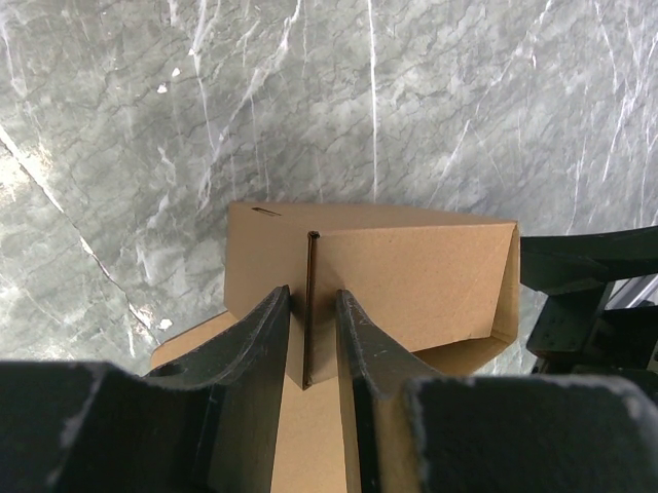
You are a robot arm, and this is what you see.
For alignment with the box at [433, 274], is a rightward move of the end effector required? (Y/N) Y
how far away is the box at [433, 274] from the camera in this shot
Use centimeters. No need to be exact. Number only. 17
